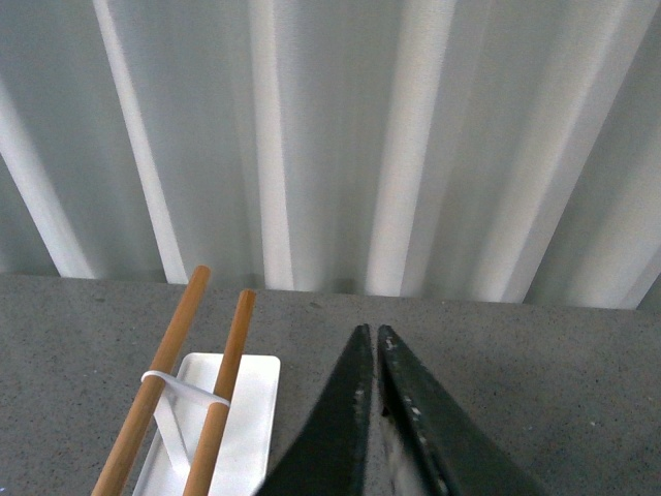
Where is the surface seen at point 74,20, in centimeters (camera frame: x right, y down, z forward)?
(-25.9, -23.7, 41.4)

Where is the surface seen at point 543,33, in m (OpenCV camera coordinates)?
(0.206, -0.212, 0.394)

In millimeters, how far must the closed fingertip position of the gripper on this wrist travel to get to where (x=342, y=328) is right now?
429

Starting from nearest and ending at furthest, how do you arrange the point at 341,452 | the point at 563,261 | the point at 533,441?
the point at 341,452 < the point at 533,441 < the point at 563,261

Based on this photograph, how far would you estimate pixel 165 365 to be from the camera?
0.281 meters

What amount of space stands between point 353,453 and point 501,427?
418mm

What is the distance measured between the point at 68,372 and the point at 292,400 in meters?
0.247

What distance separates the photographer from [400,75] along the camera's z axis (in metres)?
0.413

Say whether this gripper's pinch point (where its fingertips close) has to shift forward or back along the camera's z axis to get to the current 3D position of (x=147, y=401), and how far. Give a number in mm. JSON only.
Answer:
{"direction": "forward", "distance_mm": 155}

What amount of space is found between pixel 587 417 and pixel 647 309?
0.860 ft

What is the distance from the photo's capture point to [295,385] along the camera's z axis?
0.444 m

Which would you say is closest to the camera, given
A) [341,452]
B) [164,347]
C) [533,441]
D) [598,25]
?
[341,452]

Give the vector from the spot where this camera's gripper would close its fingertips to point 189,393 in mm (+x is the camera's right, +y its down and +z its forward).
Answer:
(-105, 74, 179)

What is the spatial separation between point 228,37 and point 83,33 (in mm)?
151

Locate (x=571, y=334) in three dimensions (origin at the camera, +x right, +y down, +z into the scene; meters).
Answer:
(0.317, 0.106, 0.538)

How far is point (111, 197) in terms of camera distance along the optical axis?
0.544 m

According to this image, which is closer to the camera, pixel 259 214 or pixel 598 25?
pixel 598 25

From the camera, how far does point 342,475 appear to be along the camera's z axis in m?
0.057

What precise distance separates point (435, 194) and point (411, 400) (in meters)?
0.444

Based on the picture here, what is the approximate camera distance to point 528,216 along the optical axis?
0.487 m

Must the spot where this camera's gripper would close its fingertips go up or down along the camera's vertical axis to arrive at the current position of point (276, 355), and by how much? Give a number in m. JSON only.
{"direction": "down", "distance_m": 0.097}

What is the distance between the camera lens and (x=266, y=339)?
50.1cm

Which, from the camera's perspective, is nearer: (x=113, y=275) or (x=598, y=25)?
(x=598, y=25)

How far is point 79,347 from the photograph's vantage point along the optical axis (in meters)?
0.474

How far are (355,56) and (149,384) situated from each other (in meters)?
0.351

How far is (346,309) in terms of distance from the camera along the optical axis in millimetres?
557

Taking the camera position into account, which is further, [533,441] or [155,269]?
[155,269]
